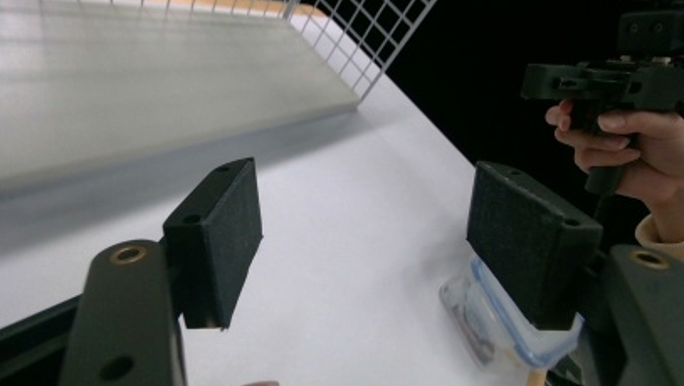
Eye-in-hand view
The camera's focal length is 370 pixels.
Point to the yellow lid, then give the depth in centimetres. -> There isn't a yellow lid in this view.
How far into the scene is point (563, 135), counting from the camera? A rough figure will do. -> That's 32 centimetres.
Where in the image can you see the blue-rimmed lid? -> (508, 328)
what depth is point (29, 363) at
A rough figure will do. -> I'd say 6 centimetres.
